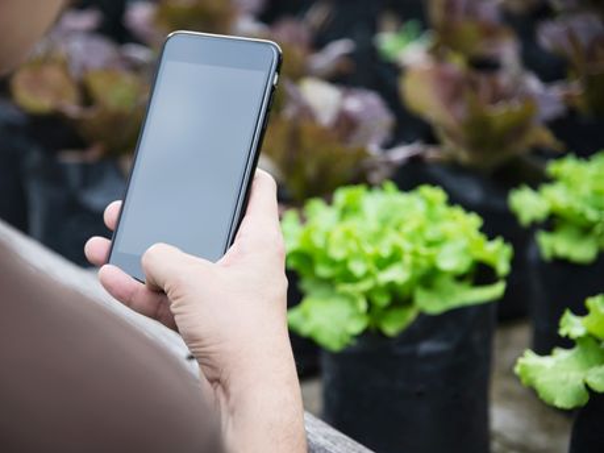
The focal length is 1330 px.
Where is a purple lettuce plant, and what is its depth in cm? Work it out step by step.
Location: (482, 112)
Endpoints: (402, 90), (558, 142)
Span in the image = sqrt((558 - 402)**2 + (142 - 90)**2) = 164 px
Real span ~ 23.2 cm
Depth = focal length * real span / span in the image = 1330 * 23.2 / 164 = 188.1 cm
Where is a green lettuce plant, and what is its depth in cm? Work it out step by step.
Location: (386, 262)
Endpoints: (291, 267), (509, 246)
Span in the image = sqrt((509 - 291)**2 + (267 - 246)**2) = 219 px
Real span ~ 23.9 cm
Depth = focal length * real span / span in the image = 1330 * 23.9 / 219 = 145.1 cm
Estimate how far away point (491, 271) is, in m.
1.48
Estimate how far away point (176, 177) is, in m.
1.10
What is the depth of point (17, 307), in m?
0.85
